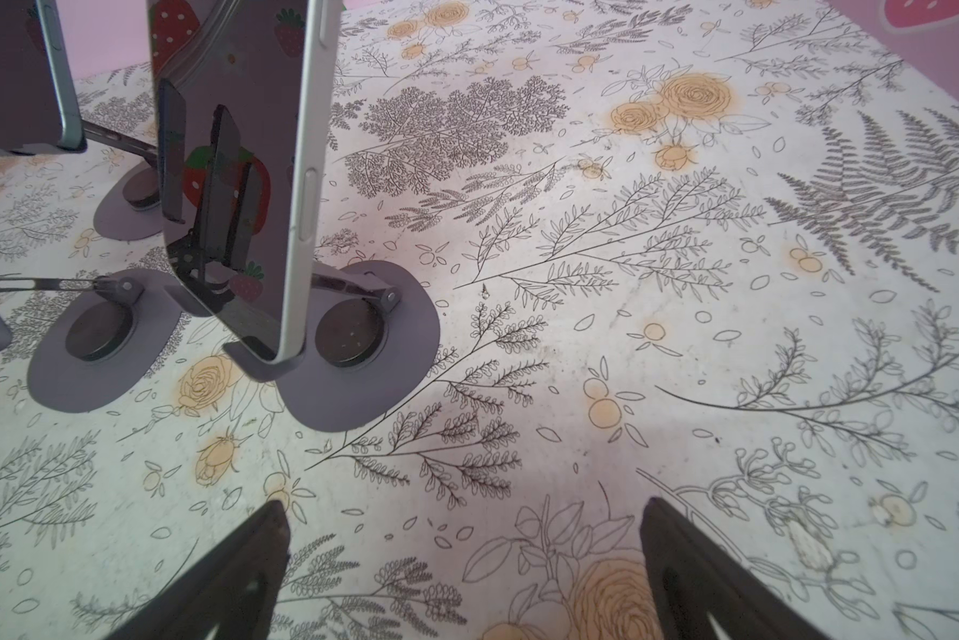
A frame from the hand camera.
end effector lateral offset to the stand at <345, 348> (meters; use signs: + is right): -0.055
